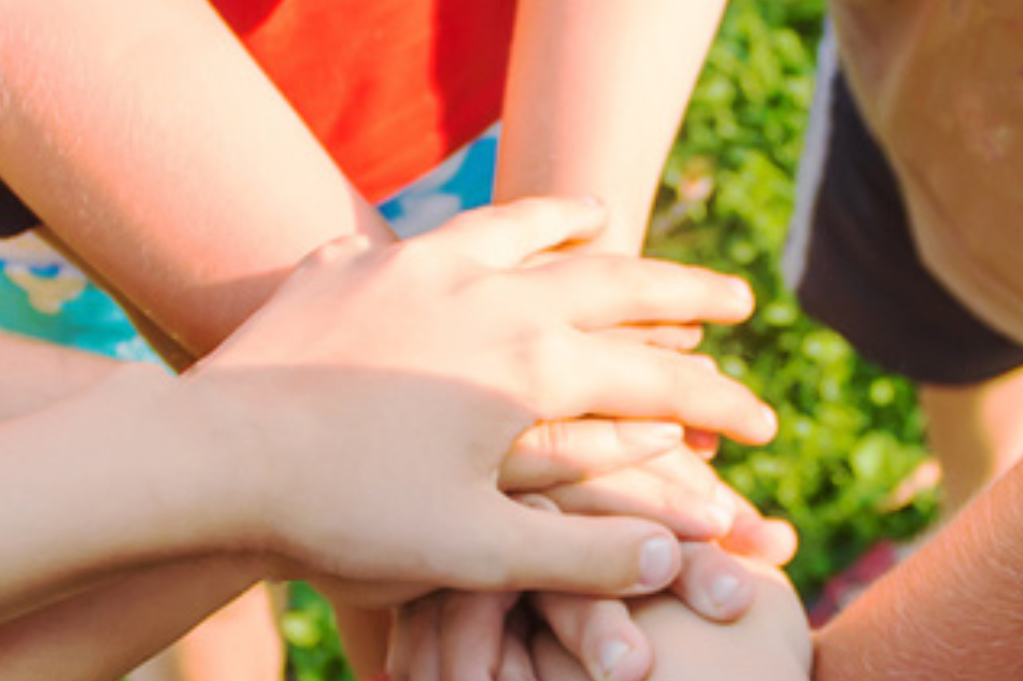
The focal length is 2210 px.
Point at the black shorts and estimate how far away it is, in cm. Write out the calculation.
Pixel: (876, 256)
Opposite edges: (818, 66), (947, 382)
Size in pixels = sqrt((947 - 818)^2 + (382 - 66)^2) = 341 px
Actual size ≈ 17.8 cm
Distance from the camera = focal length * actual size / size in pixels = 2210 * 17.8 / 341 = 115.4 cm
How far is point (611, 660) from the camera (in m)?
0.886
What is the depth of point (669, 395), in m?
0.918
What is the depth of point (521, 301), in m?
0.869
